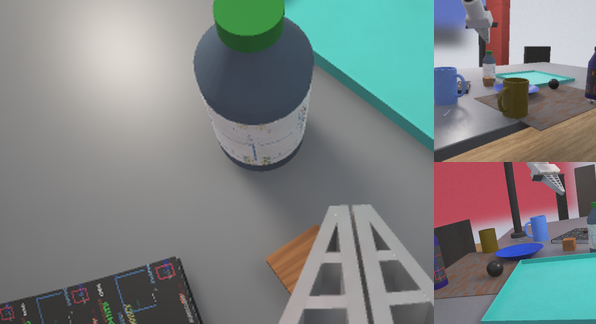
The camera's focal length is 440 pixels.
Question: Which has the larger distance to the camera, the bottle near (x=254, y=76) or the surface at (x=76, y=199)? Tell me briefly.
Answer: The surface at (x=76, y=199) is more distant.

Question: What is the distance between the camera and the surface at (x=96, y=177) in cm? Tell me briefly.
Answer: Roughly 31.0 centimetres from the viewpoint.

Question: Checking: how far is the surface at (x=234, y=285) from my camera right now in cm? Tell me briefly.
Answer: 27.6 centimetres or so.

